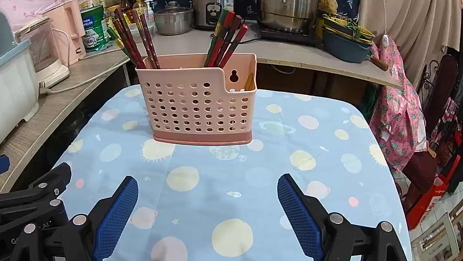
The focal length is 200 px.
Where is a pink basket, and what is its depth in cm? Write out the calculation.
Location: (191, 106)
Endpoints: (145, 100), (254, 99)
Apparent size = √((254 - 145)² + (100 - 99)²) = 109 px
True size ≈ 17.7 cm
Depth = focal length · true size / apparent size = 200 · 17.7 / 109 = 32.5 cm
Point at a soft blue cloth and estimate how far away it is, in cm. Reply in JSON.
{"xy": [207, 206], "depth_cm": 26.0}
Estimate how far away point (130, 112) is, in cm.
44.2
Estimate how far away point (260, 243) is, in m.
0.212
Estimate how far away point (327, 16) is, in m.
0.620
